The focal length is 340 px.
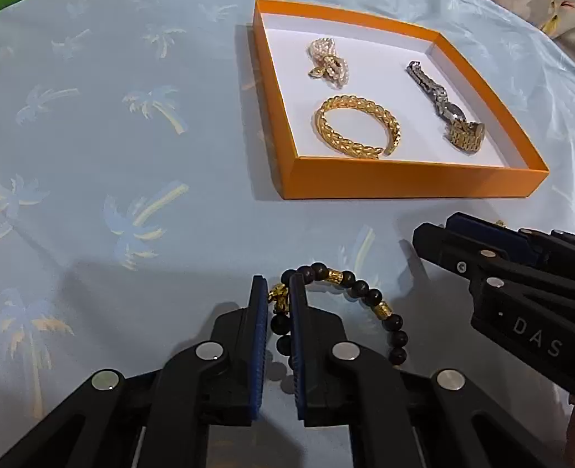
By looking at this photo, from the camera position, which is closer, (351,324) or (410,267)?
(351,324)

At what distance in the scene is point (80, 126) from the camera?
0.176 metres

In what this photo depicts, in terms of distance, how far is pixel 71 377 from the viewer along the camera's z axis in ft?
0.361

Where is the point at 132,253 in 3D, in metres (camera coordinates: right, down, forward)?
(-0.070, 0.010, 0.145)

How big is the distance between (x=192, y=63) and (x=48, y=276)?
0.186 m

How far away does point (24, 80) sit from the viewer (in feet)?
0.614

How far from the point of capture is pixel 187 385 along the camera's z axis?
6.5cm

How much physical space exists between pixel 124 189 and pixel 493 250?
7.12 inches

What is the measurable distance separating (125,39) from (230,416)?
0.961 feet

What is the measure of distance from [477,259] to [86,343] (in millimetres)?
165

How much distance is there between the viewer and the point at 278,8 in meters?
0.261

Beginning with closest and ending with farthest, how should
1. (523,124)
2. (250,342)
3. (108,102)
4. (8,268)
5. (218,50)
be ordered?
(250,342) → (8,268) → (108,102) → (218,50) → (523,124)

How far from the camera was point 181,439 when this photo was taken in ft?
0.165

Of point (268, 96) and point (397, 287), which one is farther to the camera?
point (268, 96)

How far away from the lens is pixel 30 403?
0.098 meters

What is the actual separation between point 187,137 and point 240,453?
166 millimetres

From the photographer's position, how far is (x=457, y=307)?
0.536 ft

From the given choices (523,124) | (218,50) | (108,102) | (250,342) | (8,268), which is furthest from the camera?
(523,124)

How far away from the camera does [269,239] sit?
16.4 centimetres

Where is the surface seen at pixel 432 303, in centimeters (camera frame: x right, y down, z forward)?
(7.4, 3.7, 16.2)

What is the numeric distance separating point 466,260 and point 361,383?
9.4 cm

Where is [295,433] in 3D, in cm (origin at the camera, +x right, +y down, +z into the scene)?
(0.4, 8.0, 12.0)

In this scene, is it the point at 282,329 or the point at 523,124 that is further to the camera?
the point at 523,124
